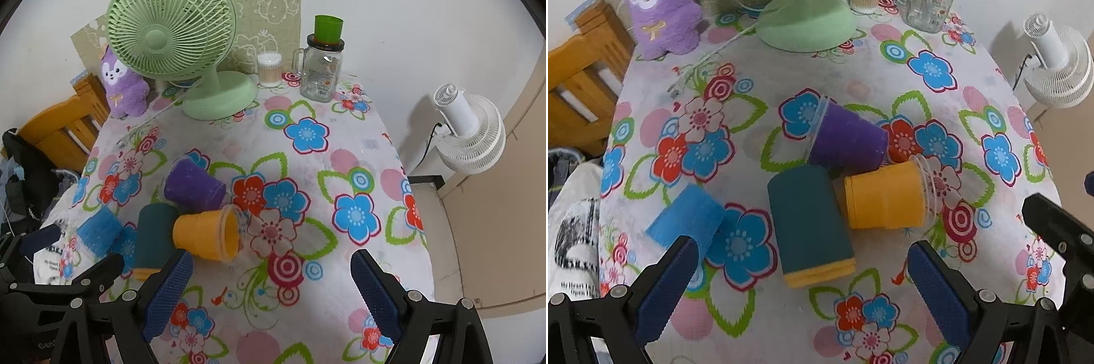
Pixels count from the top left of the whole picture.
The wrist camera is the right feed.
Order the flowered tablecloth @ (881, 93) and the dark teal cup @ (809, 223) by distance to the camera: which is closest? That's the dark teal cup.
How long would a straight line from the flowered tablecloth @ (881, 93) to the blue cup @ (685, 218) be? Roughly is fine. It's about 29 cm.
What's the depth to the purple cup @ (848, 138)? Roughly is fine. 24 cm from the camera.
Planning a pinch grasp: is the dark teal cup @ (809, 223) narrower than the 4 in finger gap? yes
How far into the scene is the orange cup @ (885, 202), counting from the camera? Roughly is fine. It's 22 cm away.
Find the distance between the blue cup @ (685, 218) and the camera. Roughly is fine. It's about 22 cm away.
